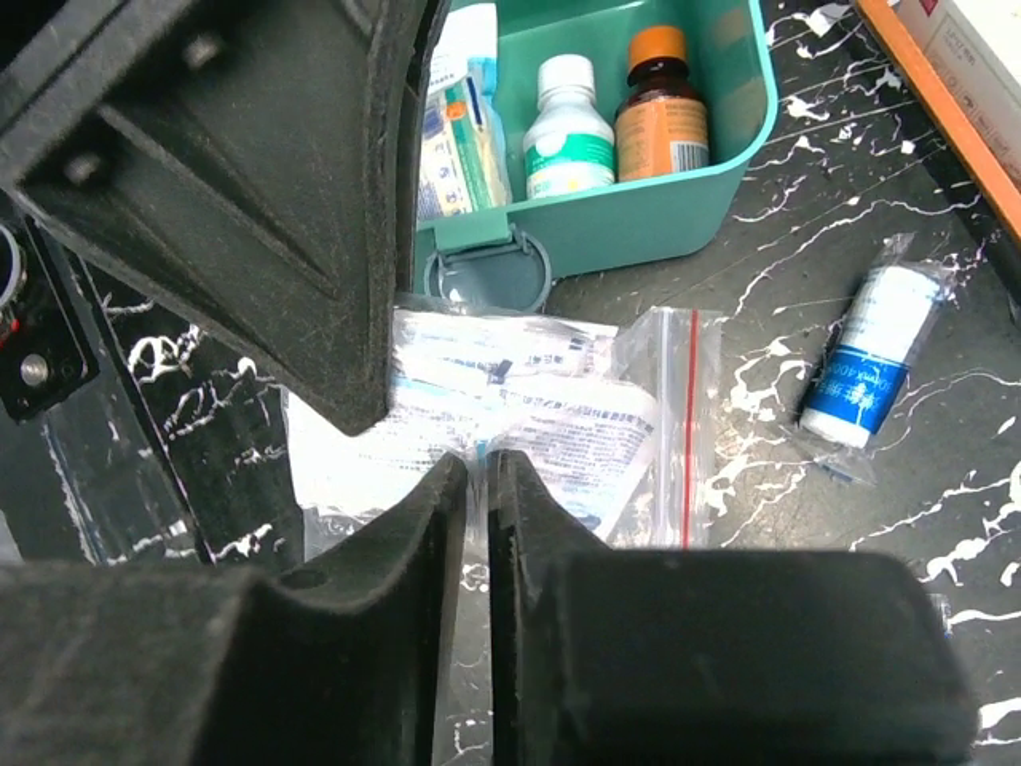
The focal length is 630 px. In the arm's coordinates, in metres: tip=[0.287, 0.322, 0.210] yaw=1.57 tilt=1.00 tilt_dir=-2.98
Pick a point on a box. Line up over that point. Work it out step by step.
Box: at (969, 39)
Spot straight below the gripper: (477, 459)
Error right in the picture: about 0.175 m
Error up in the picture: about 0.173 m
Picture right, in the arm's axes = (cos(yaw), sin(yaw)) = (cos(1.57), sin(1.57)) = (0.001, 1.000)
Picture up, in the arm's axes = (-sin(yaw), cos(yaw)) = (-1.000, 0.001)
Move = error right * picture right + error up * picture up = 0.175 * (0.001, 1.000) + 0.173 * (-1.000, 0.001) = (-0.173, 0.175) m
Goal = tip + move = (0.287, 0.322) + (-0.173, 0.175) = (0.114, 0.497) m
Length of the move = sqrt((-0.173)^2 + 0.175^2) = 0.246 m
Lined up before moving (within 0.02 m)? 0.246 >= 0.02, so no
